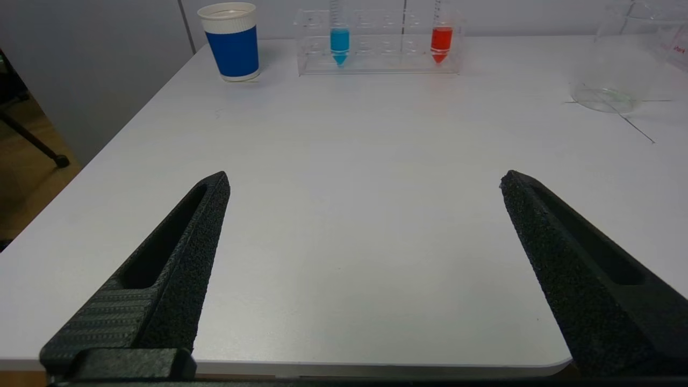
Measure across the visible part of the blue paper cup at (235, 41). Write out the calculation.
Physical span ≈ 6.5 cm
Edges: (209, 43), (257, 40)
Span in pixels = √((257 - 209)² + (43 - 40)²) = 48 px
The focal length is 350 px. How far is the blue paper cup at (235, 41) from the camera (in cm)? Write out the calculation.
Depth = focal length × physical span / span in pixels = 350 × 6.5 / 48 = 47.4 cm
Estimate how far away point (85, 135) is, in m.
0.890
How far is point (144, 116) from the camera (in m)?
0.444
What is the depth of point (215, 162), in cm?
36.3
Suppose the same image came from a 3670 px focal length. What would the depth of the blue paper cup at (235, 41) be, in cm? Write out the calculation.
Depth = focal length × physical span / span in pixels = 3670 × 6.5 / 48 = 497.0 cm
